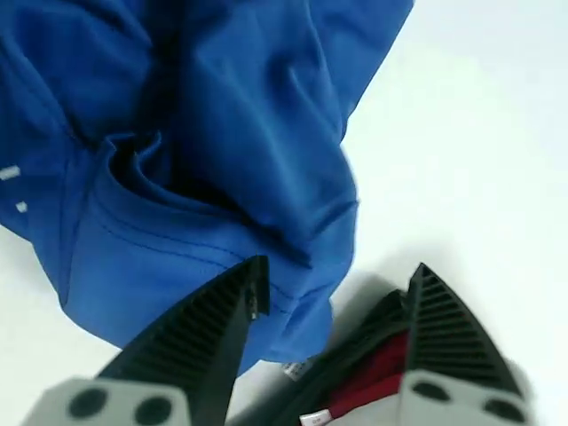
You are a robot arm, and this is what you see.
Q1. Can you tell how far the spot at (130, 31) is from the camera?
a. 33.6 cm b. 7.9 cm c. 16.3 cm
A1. c.

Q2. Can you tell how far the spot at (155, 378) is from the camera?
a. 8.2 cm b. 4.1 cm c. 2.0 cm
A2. a.

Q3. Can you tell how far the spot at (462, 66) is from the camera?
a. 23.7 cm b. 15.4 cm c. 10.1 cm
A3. a.

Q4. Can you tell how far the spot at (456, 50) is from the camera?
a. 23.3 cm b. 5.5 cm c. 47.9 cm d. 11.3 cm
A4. a.

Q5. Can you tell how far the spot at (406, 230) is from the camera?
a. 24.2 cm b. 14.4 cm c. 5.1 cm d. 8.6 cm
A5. a.

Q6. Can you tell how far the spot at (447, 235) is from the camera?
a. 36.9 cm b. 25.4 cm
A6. b.

